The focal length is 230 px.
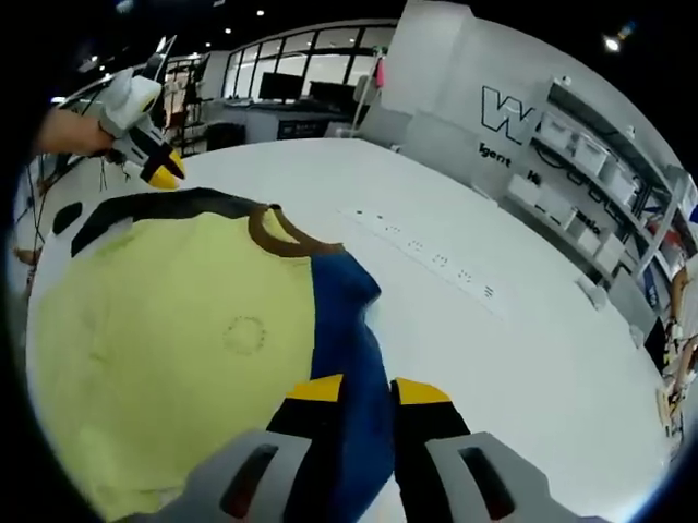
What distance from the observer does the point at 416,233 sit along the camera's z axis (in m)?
0.35

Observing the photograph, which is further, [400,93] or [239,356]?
[400,93]

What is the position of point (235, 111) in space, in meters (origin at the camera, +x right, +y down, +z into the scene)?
(-1.404, -1.781, 1.799)

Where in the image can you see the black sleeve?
[153, 205]

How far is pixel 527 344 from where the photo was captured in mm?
229

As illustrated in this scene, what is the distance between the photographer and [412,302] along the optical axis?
23.7 cm

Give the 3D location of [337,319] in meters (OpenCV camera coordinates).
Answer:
(-0.020, 0.038, 0.183)

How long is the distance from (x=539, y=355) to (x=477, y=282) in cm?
13.9

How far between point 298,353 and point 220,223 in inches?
7.76

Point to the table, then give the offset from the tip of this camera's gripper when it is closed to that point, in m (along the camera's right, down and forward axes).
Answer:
(491,349), offset (0.129, 0.028, 0.085)

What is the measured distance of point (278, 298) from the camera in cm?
19.2

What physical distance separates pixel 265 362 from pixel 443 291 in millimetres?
208

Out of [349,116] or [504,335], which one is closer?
[504,335]

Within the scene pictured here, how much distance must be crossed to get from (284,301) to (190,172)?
0.41 m

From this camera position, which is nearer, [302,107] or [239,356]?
[239,356]

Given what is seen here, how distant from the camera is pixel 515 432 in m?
0.14

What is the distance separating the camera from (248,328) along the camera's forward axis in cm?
16.2

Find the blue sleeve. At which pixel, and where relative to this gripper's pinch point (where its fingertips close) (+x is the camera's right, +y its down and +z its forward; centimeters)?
[344, 316], offset (-2.6, -1.9, 5.8)

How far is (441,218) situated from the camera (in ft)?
1.42

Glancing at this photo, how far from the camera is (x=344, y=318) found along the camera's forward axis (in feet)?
0.60
